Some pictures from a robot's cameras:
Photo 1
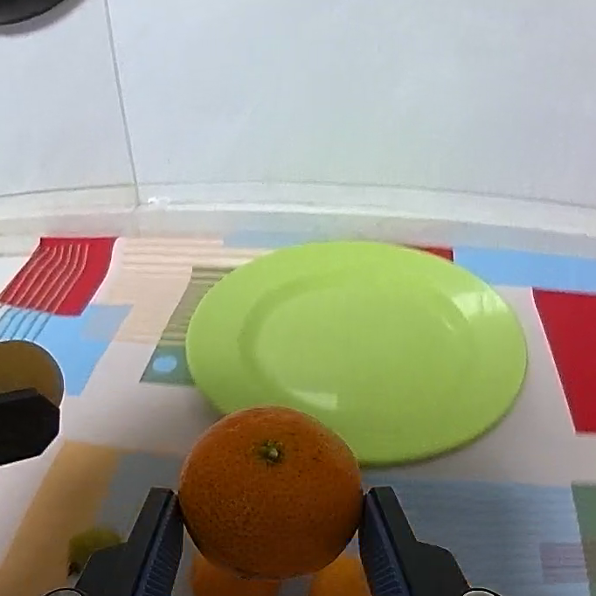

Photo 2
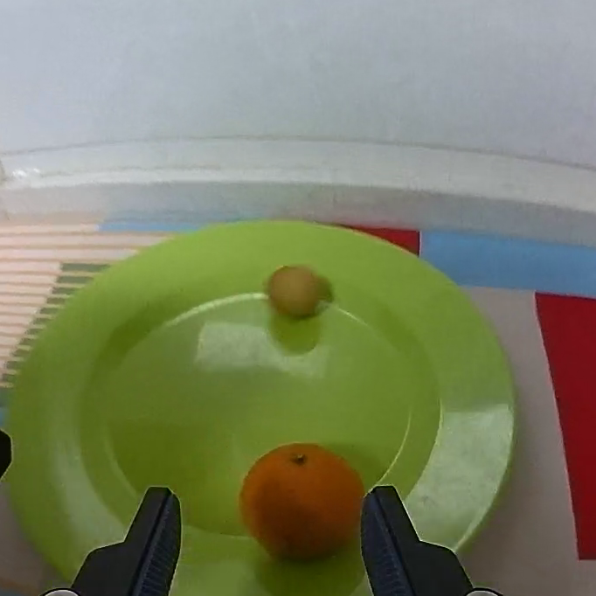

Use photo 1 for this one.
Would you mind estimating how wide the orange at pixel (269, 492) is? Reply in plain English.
That'd be about 3.8cm.
